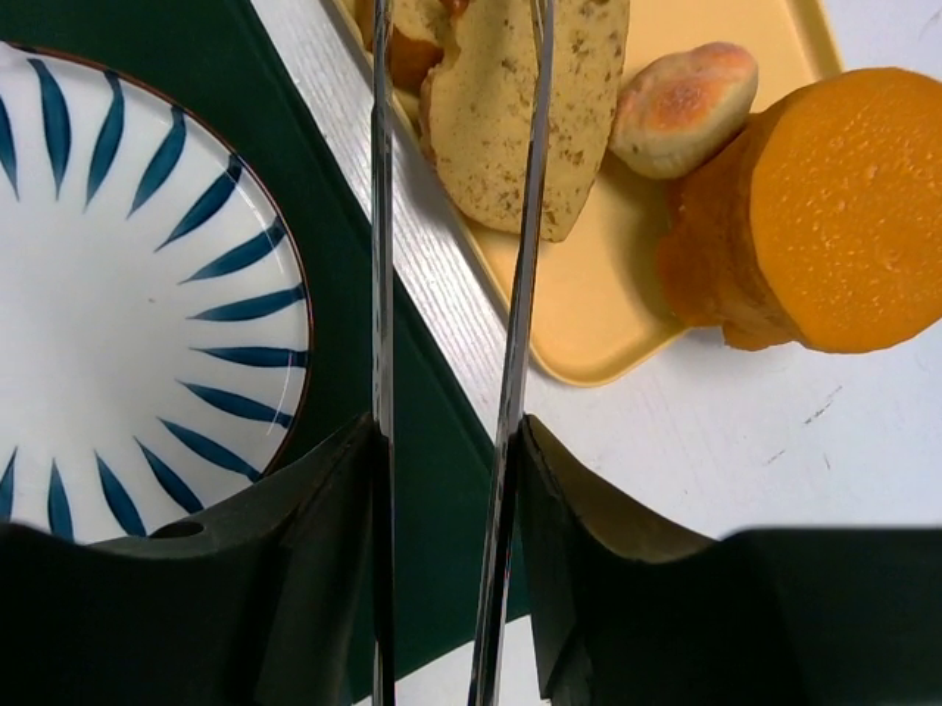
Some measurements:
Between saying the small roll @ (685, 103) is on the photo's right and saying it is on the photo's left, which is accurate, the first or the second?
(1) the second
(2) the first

2

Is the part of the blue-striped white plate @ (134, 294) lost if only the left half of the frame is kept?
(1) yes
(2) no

2

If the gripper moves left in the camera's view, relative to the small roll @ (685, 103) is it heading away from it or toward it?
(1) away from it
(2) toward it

1

